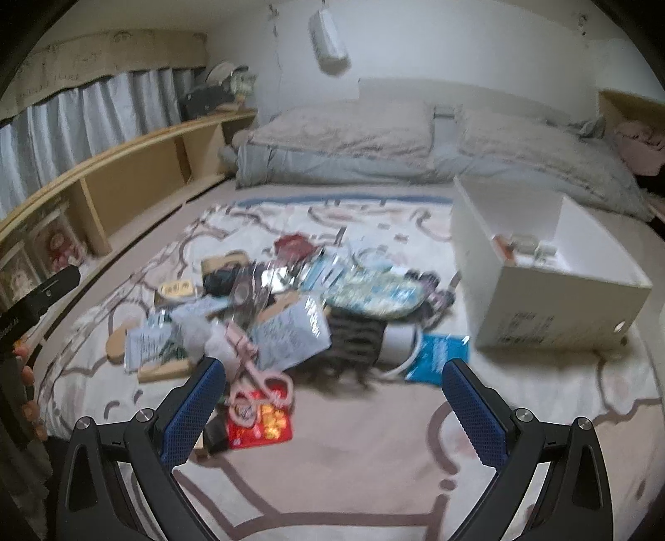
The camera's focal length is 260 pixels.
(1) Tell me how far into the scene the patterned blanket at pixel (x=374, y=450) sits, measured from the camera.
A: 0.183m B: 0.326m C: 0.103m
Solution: A
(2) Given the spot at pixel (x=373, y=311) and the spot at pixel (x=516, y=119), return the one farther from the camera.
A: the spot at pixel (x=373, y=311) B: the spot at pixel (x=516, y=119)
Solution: B
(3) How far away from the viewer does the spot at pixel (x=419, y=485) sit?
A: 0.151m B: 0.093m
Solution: A
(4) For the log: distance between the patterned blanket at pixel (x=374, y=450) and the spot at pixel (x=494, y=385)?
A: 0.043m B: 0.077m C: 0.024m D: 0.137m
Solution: D
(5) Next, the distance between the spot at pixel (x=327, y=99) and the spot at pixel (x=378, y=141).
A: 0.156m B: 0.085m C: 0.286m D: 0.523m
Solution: D
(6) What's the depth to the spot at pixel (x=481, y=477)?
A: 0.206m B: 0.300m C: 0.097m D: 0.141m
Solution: D
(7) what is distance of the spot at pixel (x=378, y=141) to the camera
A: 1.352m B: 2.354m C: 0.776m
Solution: C
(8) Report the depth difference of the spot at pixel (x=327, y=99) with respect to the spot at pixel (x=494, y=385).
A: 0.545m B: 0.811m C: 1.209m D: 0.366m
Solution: B
